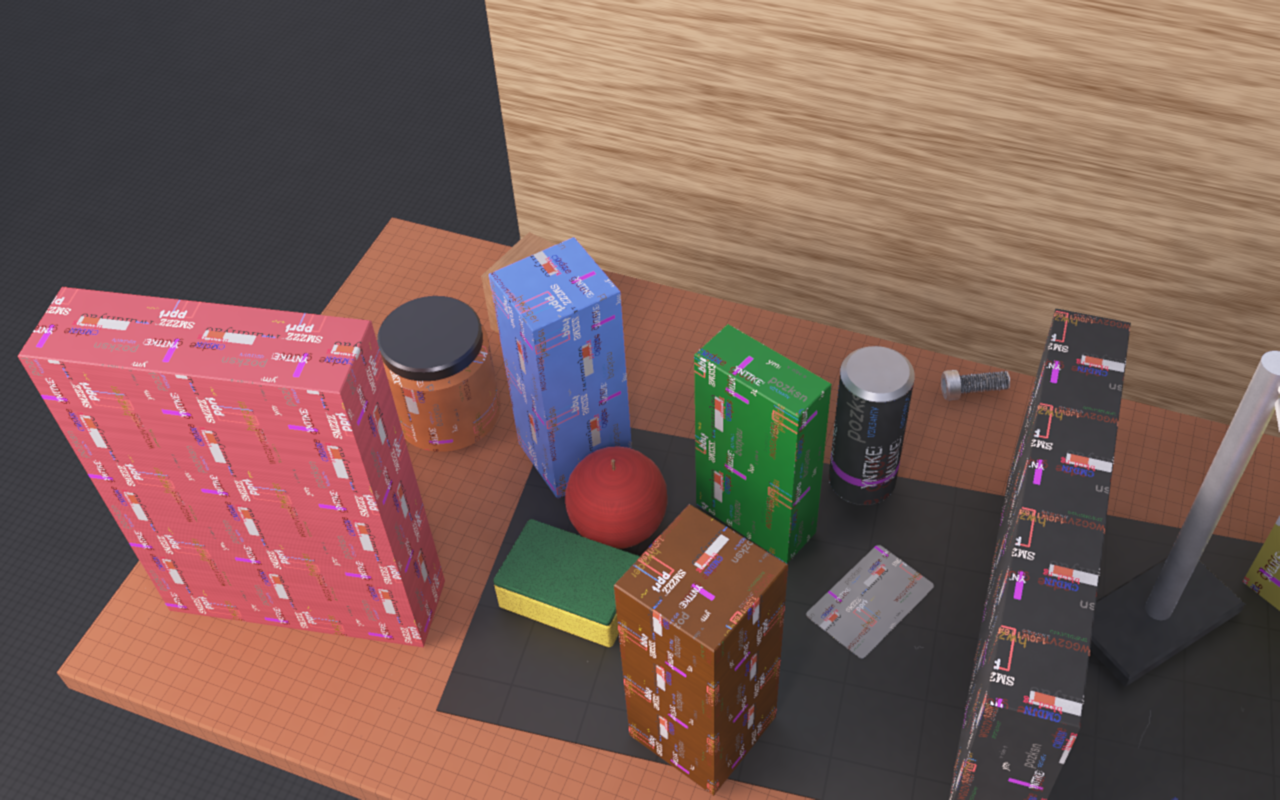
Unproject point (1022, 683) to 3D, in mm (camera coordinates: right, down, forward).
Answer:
(212, 157, 740)

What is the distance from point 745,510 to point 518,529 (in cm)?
18.0

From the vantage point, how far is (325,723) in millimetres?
947

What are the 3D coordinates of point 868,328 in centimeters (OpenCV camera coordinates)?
(26.2, -8.2, 152.8)

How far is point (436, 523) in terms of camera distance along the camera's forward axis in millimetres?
1055

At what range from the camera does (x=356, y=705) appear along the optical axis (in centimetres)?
95.5

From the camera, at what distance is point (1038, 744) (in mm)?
750

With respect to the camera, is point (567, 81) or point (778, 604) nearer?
point (778, 604)

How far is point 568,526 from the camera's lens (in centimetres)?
104.5

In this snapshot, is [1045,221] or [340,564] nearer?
[340,564]

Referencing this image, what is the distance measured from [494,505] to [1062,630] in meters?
0.471

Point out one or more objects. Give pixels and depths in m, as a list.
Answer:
- box (701, 645): 0.754 m
- card (870, 601): 0.989 m

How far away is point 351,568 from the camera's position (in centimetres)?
91.2

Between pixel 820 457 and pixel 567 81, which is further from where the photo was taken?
pixel 567 81

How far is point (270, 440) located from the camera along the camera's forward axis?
811mm

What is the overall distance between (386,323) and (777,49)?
494 millimetres

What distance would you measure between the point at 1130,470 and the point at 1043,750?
0.375 meters

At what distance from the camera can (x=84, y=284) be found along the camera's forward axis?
2362 mm
